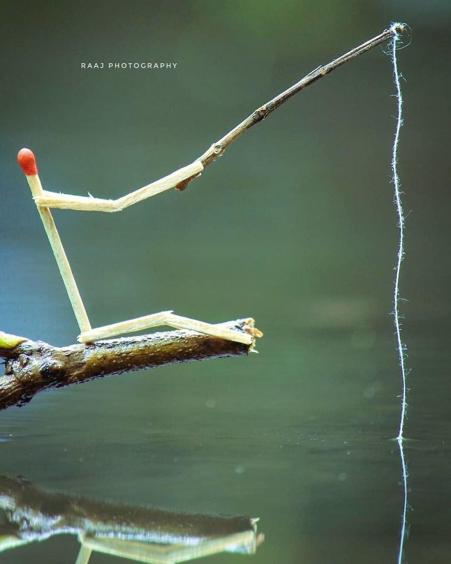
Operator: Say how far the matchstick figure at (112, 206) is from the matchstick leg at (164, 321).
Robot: My estimate is 2.7 centimeters.
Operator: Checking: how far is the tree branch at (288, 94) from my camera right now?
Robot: The tree branch at (288, 94) sits about 27.0 centimeters away.
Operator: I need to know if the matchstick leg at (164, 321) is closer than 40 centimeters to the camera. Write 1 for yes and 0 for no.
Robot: 1
